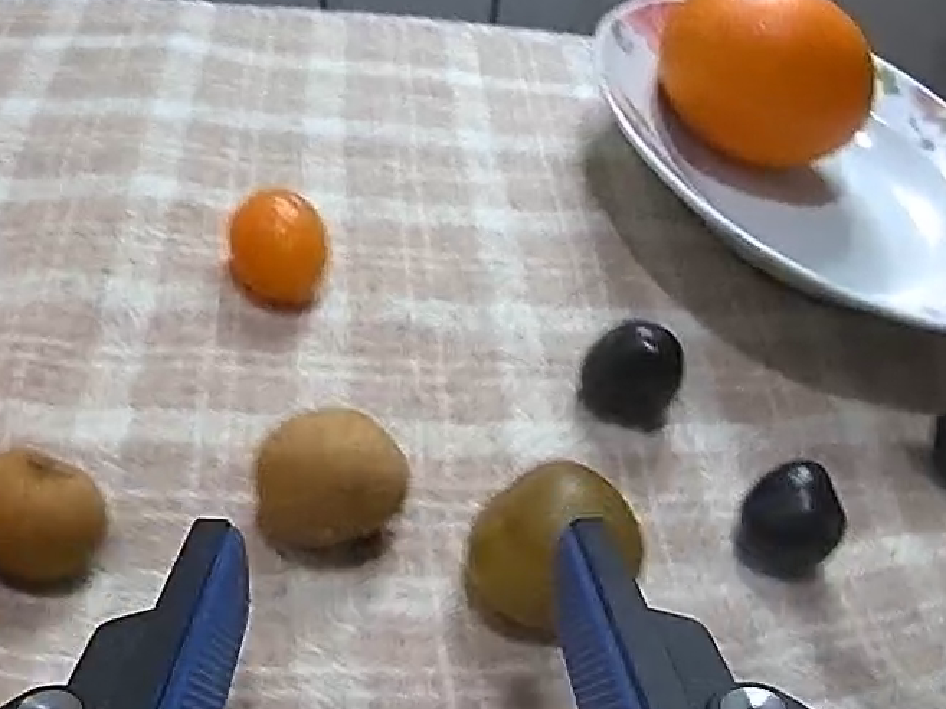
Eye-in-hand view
Is the olive-brown round fruit at (334, 477) small enough across to fit between gripper fingers set to 6 cm?
=> yes
To get to the plate at (910, 218) in this view, which way must the olive-brown round fruit at (334, 477) slide, left or right?
=> right
To be horizontally centred in the wrist-camera photo, does the small brown fruit at (39, 516) need to move right or left?
=> right
Direction in the image for moving the small brown fruit at (39, 516) to the plate at (910, 218)? Answer up or down.
=> up
Going by the picture alone, is the olive-brown round fruit at (334, 477) up or down from the plate at (910, 218)? One word.
=> down
The olive-brown round fruit at (334, 477) is fixed. To meet it, should the plate at (910, 218) go farther from the camera or closer to the camera? Reply with one of those two words.
=> closer
camera-relative depth of the plate at (910, 218) versus the small brown fruit at (39, 516): closer or farther?
=> farther
